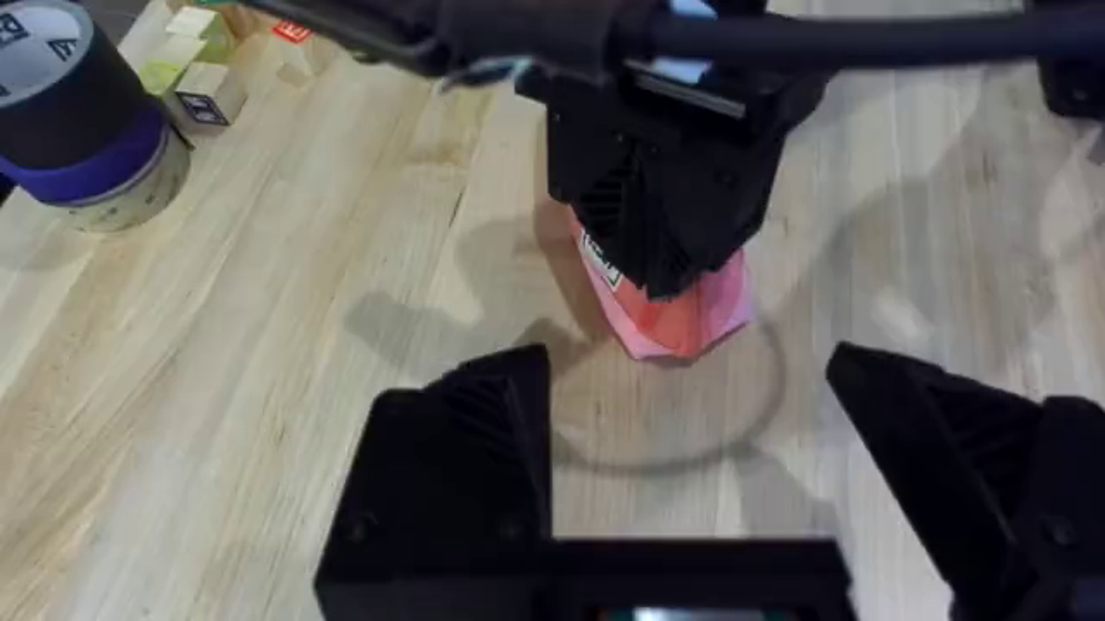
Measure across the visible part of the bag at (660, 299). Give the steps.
True size: about 9.0 cm
Edges: (592, 288), (751, 315)
Size in the image = sqrt((751 - 592)^2 + (315 - 288)^2) = 161 px
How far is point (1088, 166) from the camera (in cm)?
40.5
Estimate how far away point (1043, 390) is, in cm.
33.8
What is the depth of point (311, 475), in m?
0.337
